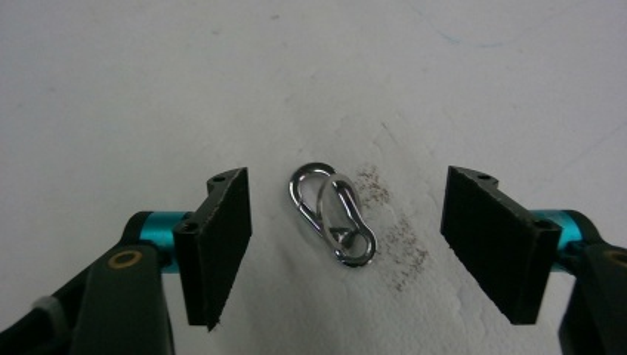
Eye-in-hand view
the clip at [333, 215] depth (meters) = 0.14
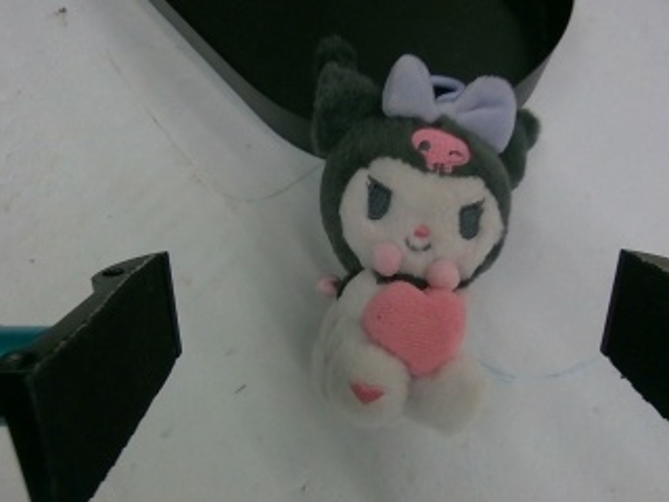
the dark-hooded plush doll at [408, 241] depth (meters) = 0.13
